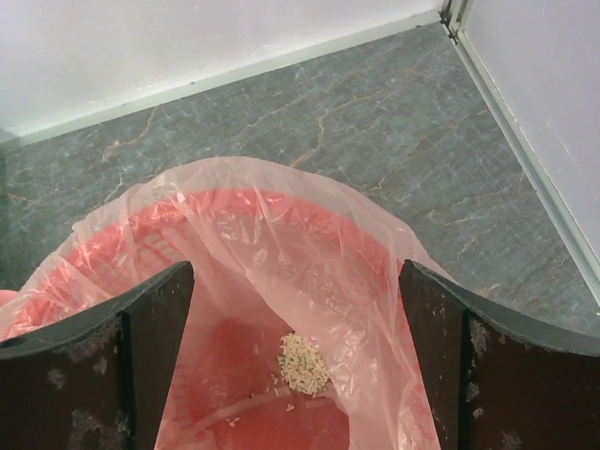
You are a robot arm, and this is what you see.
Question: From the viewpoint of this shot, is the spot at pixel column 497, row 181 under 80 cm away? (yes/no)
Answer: Yes

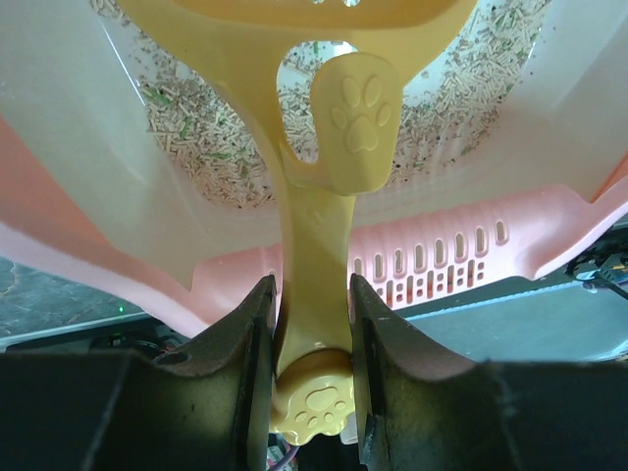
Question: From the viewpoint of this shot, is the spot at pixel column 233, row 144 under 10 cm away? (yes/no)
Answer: No

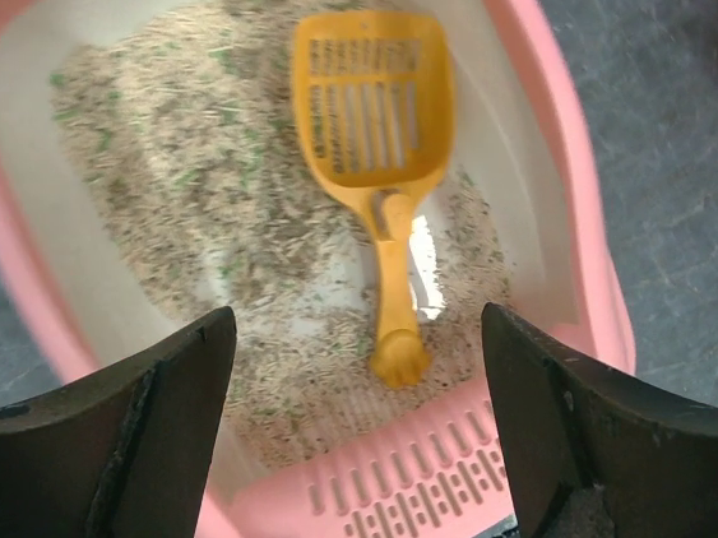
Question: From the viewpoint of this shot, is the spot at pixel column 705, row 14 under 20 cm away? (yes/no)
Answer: No

